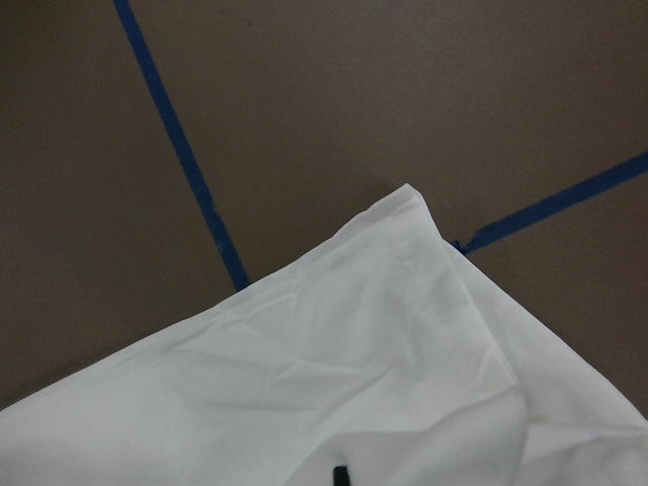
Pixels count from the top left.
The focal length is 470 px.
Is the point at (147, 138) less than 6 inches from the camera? Nope
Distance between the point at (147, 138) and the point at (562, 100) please 10.0 inches
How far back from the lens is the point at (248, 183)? 11.5 inches
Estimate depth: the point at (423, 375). 10.2 inches
